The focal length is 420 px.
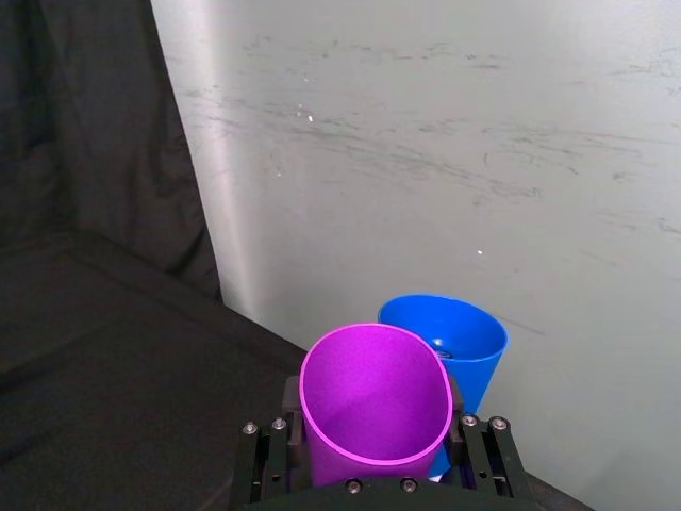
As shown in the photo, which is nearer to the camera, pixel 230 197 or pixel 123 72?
pixel 123 72

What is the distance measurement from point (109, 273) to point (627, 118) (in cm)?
66.4

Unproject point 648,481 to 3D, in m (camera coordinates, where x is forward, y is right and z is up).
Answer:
(0.543, 0.403, -0.295)

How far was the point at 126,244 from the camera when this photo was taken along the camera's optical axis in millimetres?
793

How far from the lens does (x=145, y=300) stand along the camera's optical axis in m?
0.54

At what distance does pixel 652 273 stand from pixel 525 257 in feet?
0.44

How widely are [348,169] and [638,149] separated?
38.8cm

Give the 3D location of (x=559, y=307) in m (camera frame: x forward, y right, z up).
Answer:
(0.533, 0.281, -0.065)

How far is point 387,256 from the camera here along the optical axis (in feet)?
2.27

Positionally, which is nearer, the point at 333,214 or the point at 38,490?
the point at 38,490

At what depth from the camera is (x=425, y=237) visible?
0.63 meters

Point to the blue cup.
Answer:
[447,331]

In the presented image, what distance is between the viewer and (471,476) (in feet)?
0.42

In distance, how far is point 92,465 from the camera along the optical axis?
13.01 inches

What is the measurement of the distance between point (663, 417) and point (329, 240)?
0.54 m

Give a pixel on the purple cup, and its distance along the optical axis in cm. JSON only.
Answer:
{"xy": [372, 409], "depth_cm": 17.4}

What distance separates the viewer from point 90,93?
0.69 metres

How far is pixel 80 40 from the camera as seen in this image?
65.6cm
